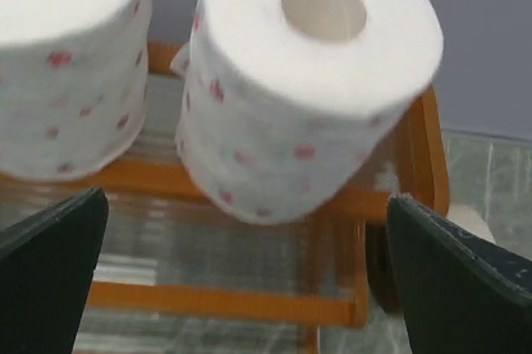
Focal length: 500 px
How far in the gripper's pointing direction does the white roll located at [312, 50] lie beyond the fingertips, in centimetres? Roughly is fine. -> 7 cm
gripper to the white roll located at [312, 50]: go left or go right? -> Right
